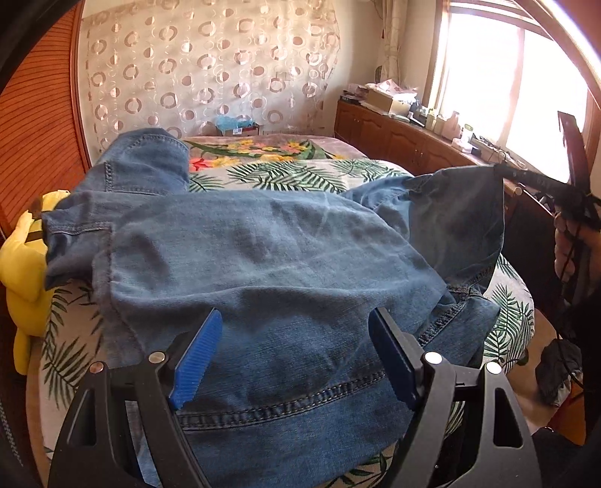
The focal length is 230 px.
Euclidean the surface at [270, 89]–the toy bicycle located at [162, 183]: toy bicycle not visible
